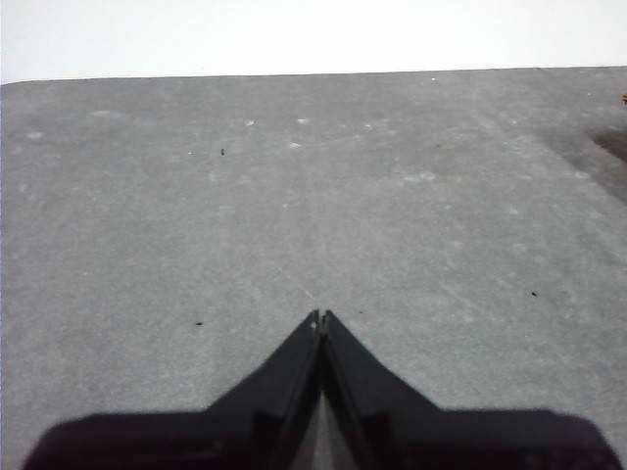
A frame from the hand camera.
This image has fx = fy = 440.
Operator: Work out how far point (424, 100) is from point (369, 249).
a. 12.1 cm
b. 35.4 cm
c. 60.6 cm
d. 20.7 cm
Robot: b
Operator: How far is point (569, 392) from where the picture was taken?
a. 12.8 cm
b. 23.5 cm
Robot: b
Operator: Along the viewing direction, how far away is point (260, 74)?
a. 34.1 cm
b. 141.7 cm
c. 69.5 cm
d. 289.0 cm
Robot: c
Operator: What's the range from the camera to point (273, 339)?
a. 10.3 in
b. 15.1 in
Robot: a
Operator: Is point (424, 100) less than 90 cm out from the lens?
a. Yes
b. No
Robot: a
